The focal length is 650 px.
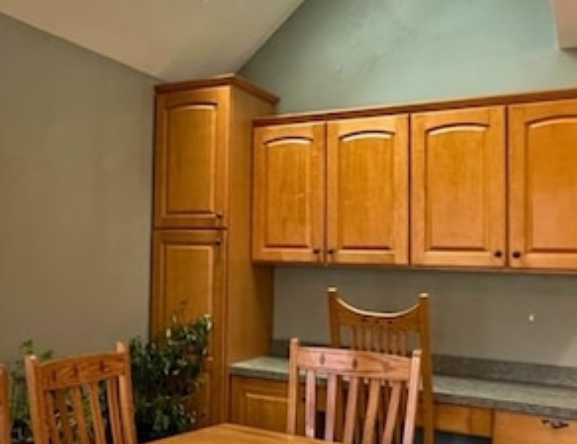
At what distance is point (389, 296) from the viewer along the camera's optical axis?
3.59m

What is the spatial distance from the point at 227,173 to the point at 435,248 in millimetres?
1070

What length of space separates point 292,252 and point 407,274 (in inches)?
24.0

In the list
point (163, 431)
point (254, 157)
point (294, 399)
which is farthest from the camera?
point (254, 157)

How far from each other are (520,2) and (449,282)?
1427 mm

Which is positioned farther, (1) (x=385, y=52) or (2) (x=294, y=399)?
(1) (x=385, y=52)

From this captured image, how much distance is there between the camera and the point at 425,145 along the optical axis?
3273 mm

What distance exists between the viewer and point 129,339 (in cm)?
327

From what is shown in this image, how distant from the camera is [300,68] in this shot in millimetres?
3824

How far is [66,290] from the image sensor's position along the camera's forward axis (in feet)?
9.36

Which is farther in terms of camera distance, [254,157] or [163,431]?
[254,157]

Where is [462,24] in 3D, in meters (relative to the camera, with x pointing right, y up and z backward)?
(0.86, 1.01, -3.56)

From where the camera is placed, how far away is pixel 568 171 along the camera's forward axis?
3.05 metres

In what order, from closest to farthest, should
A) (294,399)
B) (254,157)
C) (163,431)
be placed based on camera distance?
(294,399)
(163,431)
(254,157)

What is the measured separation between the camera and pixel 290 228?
3.49 metres

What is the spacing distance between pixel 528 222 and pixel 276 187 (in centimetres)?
120

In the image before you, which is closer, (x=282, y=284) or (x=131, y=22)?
(x=131, y=22)

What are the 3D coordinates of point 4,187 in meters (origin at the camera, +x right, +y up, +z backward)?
(-1.16, 0.14, -2.51)

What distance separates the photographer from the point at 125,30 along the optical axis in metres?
3.04

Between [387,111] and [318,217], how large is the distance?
24.4 inches

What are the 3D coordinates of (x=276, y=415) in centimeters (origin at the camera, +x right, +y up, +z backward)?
(-7, -94, -320)

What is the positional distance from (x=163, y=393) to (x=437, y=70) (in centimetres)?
218

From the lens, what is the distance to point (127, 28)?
120 inches
